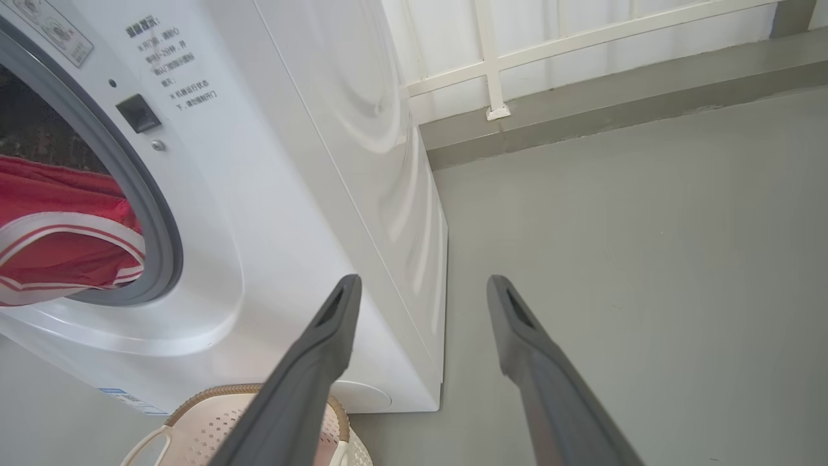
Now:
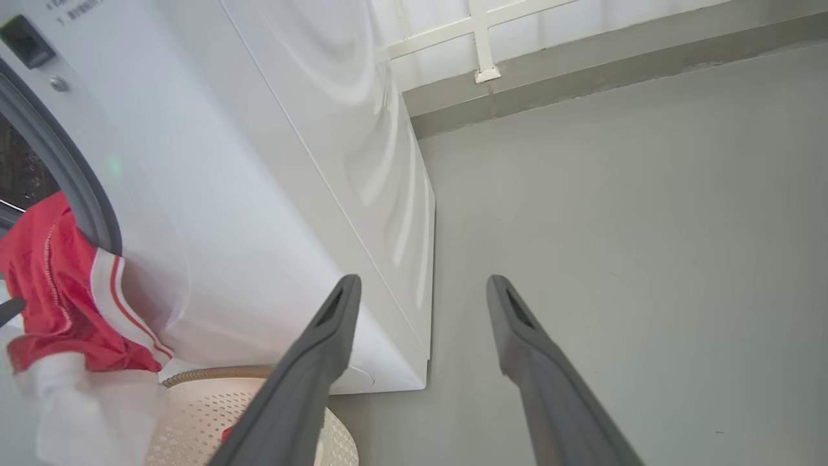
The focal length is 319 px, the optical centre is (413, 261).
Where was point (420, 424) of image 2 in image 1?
[433, 444]
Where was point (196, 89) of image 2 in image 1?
[278, 159]
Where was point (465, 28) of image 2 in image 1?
[478, 71]
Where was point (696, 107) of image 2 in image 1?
[696, 148]
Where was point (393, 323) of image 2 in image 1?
[413, 347]
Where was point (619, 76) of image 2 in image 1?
[623, 117]
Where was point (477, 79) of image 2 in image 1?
[488, 117]
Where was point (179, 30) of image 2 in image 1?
[270, 116]
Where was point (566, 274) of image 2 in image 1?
[573, 305]
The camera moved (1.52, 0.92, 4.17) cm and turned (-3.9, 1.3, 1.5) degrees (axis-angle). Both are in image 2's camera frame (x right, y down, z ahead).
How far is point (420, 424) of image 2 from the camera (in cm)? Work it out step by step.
In image 1: (433, 444)
Lens distortion: small
Corrected for the turn = (433, 444) rotated by (3.9, -1.3, -1.5) degrees = (429, 416)
Parallax in x = 429 - 420 = 9 px, too small to triangulate
Estimated depth ≈ 42.6 cm
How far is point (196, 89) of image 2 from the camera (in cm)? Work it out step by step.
In image 1: (278, 159)
Lens distortion: small
Corrected for the turn = (278, 159) rotated by (3.9, -1.3, -1.5) degrees = (263, 137)
Parallax in x = 263 - 196 = 67 px
Pixels from centre = 263 - 413 = -150 px
Depth = (focal length * move right - pixels from centre * move ahead) / parallax = (319 * 1.52 - (-150) * 4.17) / 67 = (484.88 - (-625.5)) / 67 = 1110.38 / 67 = 16.6 cm
